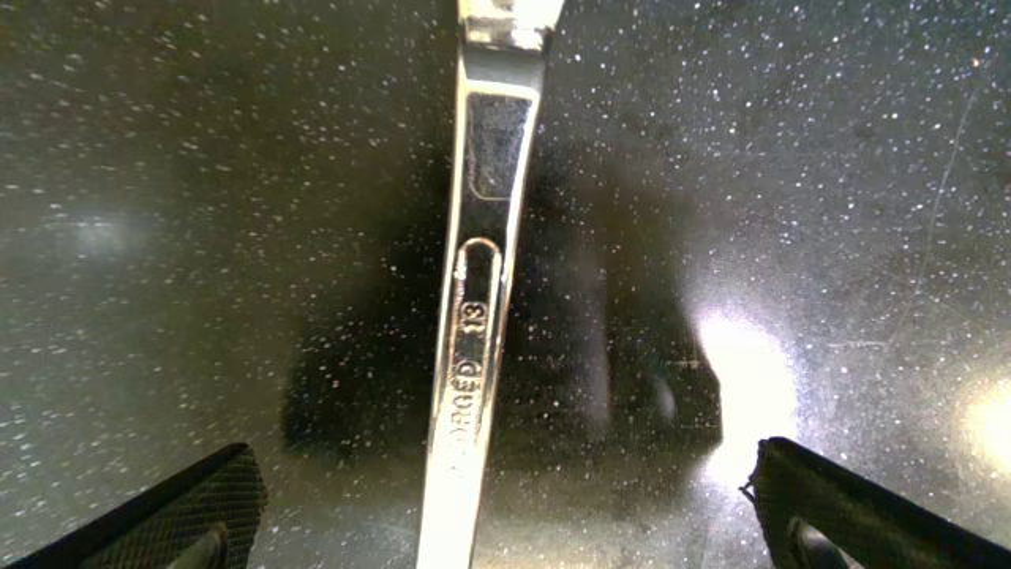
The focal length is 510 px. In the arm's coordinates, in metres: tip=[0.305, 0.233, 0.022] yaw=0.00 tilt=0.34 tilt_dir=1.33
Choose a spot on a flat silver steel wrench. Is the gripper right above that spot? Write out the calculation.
Flat silver steel wrench: pixel (476, 316)
Spot straight below the gripper: (494, 454)
Error right in the picture ≈ -0.004 m
Error up in the picture ≈ 0.029 m
Picture right, in the arm's axes = (cos(yaw), sin(yaw)) = (cos(0.00), sin(0.00)) = (1.000, 0.000)
Picture up, in the arm's axes = (-sin(yaw), cos(yaw)) = (0.000, 1.000)
Move = error right × picture right + error up × picture up = -0.004 × (1.000, 0.000) + 0.029 × (0.000, 1.000) = (-0.004, 0.029) m
Target = tip + move = (0.305, 0.233) + (-0.004, 0.029) = (0.301, 0.262) m
Distance to move = √((-0.004)² + 0.029²) = 0.029 m
Lined up (within 0.02 m)? 0.029 ≥ 0.02, so no
